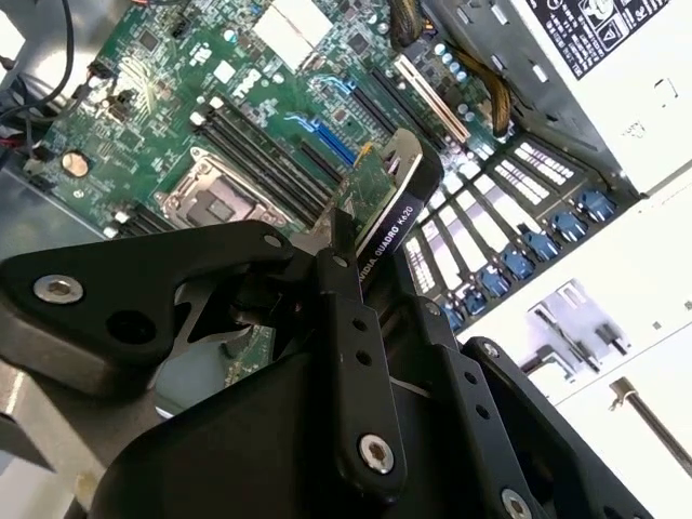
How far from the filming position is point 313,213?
0.389 meters

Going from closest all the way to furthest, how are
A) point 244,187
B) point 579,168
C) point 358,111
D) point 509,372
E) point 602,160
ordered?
point 509,372, point 602,160, point 579,168, point 358,111, point 244,187

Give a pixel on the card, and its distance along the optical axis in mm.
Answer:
[384,207], 136 mm

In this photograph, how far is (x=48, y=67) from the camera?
0.337 meters

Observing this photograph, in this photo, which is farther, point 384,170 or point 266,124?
point 266,124

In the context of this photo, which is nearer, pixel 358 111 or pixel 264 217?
pixel 358 111

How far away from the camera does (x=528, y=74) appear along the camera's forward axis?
0.250 m

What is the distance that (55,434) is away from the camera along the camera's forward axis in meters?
0.060

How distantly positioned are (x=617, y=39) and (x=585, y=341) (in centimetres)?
39.7

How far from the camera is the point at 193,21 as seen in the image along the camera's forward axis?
314 millimetres

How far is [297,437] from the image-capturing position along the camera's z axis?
0.228 feet

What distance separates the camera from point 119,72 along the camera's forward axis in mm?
329

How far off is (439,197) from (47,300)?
35.6 cm

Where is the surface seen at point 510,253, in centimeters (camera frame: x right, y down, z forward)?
(11.3, -0.3, 29.1)

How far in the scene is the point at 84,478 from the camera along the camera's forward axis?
5.7 cm

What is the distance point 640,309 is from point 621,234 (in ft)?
1.043

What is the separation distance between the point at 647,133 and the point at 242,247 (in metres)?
0.228

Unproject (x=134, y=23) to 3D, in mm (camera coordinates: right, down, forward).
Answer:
(-156, -175, 314)
